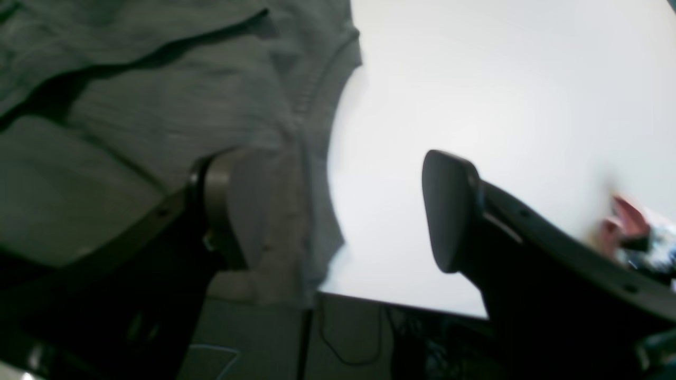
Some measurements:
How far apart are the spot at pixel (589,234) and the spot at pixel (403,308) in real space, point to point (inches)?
8.9 in

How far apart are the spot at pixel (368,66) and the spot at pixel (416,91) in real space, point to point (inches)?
1.9 in

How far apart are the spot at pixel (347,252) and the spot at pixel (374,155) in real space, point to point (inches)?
3.1 in

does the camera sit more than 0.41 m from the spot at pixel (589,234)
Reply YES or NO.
NO

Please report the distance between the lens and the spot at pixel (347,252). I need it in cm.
21.5 cm

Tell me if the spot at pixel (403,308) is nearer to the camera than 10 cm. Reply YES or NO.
NO

